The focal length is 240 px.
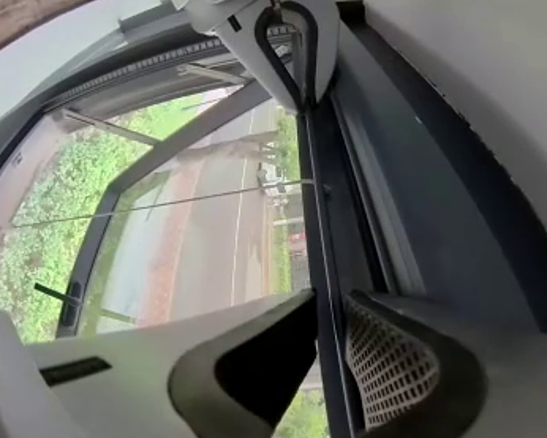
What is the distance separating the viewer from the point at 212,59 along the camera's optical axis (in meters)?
0.413

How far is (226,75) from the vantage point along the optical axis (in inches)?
16.79

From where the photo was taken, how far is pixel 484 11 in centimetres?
7.6

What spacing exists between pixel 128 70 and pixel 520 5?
23.94 inches

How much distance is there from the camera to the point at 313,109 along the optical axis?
17.1 centimetres

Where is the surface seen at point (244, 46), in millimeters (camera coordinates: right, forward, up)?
(-28, 152, 126)

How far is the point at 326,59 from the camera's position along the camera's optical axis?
0.499ft

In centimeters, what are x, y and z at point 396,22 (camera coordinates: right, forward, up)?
(14.4, 20.7, 24.4)

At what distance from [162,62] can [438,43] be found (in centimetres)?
49.5

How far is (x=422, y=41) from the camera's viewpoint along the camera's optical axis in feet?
0.541

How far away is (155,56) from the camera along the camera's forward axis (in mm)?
407

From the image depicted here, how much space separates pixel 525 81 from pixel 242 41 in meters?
0.193

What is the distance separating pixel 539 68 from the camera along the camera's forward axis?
5.7cm

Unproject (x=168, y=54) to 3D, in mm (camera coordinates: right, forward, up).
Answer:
(-229, 406, 315)

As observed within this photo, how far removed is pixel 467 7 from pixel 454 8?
0.058 feet

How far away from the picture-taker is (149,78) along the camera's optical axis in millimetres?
434

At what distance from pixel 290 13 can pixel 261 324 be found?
0.201 metres
